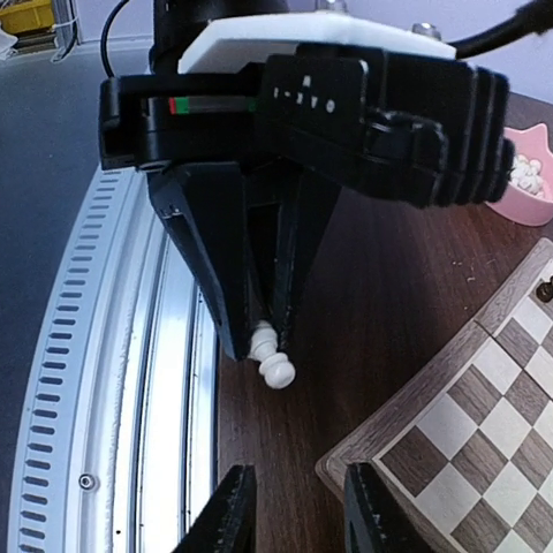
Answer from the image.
Prompt: How far across, left or right, is the pink cat-eared ceramic bowl located at x=523, y=207 from the jaws? Use a full sentence.
Response: Seen from the wrist camera, the pink cat-eared ceramic bowl located at x=523, y=207 is offset from the fingertips by 22.3 centimetres right.

Prompt: from the fingertips, is the cream-white pawn located at x=278, y=371 under 7 centimetres away
Yes or no?
Response: Yes.

Prompt: How long is a straight line from the fingertips to the board located at x=513, y=448? Use a full sentence.
Response: Right now, the board located at x=513, y=448 is 17.9 centimetres from the gripper tips.

